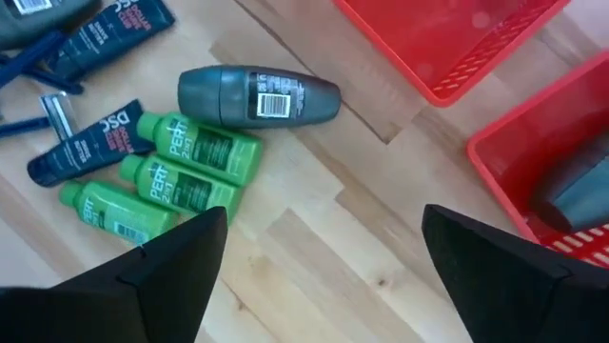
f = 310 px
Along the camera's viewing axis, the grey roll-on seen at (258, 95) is 20.9 cm out.
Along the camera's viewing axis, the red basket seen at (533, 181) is 21.8 cm out.
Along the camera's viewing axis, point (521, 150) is 21.9 cm out.
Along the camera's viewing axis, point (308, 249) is 24.9 cm out.
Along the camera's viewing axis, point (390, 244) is 23.8 cm out.
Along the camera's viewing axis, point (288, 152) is 24.6 cm out.
